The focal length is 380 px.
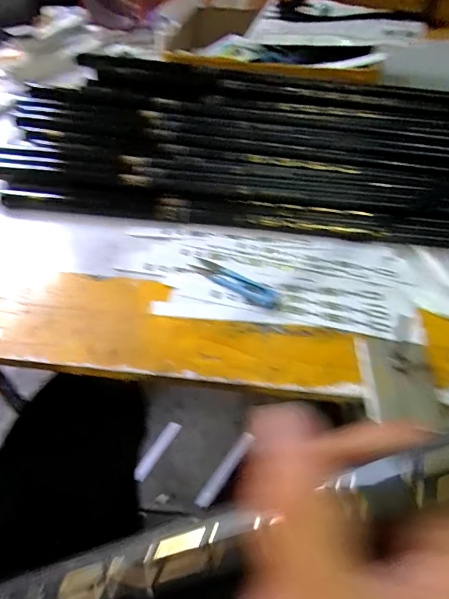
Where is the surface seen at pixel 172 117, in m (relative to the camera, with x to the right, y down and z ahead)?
(-0.074, -0.256, 0.541)

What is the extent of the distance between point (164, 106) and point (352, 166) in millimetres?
277

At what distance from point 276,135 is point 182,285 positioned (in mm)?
275

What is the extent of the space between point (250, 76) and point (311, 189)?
0.829 ft

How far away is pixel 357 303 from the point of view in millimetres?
374

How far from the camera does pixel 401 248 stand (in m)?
0.429

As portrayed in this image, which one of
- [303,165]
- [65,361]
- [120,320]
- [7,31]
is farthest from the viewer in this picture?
[7,31]

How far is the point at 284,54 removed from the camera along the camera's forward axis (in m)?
0.729

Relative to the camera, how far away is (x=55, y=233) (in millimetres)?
444

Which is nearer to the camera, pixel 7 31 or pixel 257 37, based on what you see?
pixel 257 37

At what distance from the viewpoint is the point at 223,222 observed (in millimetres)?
457

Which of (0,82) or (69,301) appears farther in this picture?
(0,82)

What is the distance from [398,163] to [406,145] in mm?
42

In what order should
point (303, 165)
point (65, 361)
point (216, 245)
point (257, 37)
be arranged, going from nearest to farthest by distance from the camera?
point (65, 361), point (216, 245), point (303, 165), point (257, 37)

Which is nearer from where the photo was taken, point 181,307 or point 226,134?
point 181,307

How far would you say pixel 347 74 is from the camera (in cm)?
60.6

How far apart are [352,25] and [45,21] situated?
2.530 feet

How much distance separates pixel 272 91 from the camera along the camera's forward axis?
59.4 centimetres

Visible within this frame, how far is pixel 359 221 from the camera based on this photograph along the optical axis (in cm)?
44.8

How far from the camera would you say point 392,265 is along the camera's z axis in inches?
16.17

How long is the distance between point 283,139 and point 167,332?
0.332 metres

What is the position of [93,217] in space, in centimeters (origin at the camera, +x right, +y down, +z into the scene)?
(-16.0, -10.0, 46.3)

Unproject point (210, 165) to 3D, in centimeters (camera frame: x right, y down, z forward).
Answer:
(-1.8, -17.4, 49.9)
